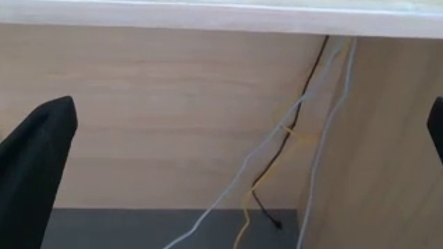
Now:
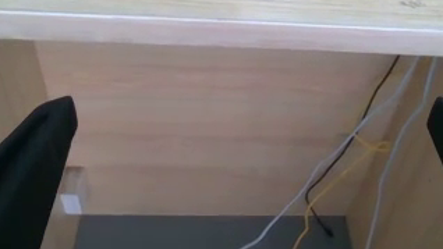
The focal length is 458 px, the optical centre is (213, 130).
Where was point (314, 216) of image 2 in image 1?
[260, 209]
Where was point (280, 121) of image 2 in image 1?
[213, 113]
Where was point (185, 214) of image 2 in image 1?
[133, 207]
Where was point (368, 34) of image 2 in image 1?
[134, 5]
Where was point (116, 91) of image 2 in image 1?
[45, 83]
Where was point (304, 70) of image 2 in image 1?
[229, 61]
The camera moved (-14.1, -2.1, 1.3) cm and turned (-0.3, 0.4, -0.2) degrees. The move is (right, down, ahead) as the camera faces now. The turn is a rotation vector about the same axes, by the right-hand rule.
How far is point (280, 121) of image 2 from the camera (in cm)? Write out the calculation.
Match in image 1: (213, 113)
Lens distortion: small
Without the rotation = (213, 113) rotated by (0.3, -0.4, 0.2) degrees = (210, 111)
Parallax in x = 210 − 280 = -70 px
Pixels from centre = 210 − 213 = -3 px
Depth = (focal length × move right − pixels from centre × move ahead) ÷ parallax = (458 × (-14.1) − (-3) × 1.3) ÷ (-70) = (-6457.8 − (-3.9)) ÷ (-70) = -6453.9 ÷ (-70) = 92.2 cm
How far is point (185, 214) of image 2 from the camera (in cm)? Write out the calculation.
Match in image 1: (133, 207)
Lens distortion: small
Without the rotation = (133, 207) rotated by (0.3, -0.4, 0.2) degrees = (130, 204)
Parallax in x = 130 − 185 = -55 px
Pixels from centre = 130 − 213 = -83 px
Depth = (focal length × move right − pixels from centre × move ahead) ÷ parallax = (458 × (-14.1) − (-83) × 1.3) ÷ (-55) = (-6457.8 − (-107.9)) ÷ (-55) = -6349.9 ÷ (-55) = 115.5 cm
